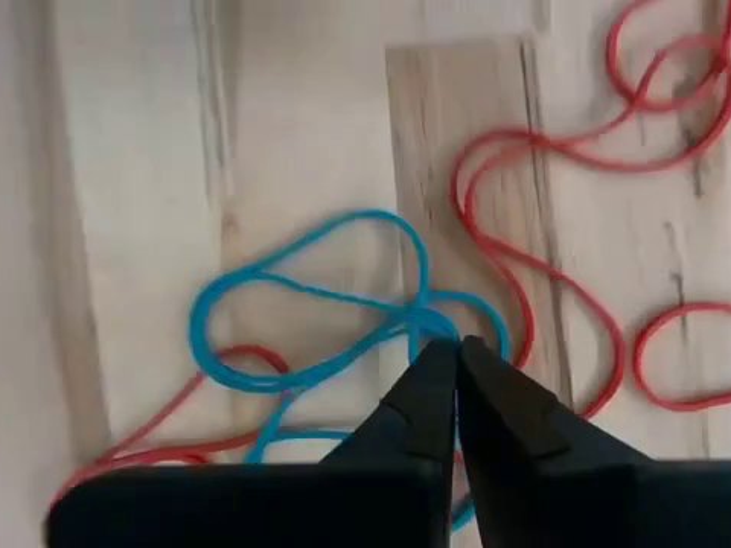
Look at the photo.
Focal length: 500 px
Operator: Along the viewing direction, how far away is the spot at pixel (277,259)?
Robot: 5.4 inches
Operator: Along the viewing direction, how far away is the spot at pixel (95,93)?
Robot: 5.5 inches
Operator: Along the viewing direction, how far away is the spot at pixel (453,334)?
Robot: 5.2 inches
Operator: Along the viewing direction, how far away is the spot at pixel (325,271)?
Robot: 5.4 inches
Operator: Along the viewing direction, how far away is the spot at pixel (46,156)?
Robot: 5.6 inches
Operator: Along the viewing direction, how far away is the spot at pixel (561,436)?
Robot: 2.4 inches
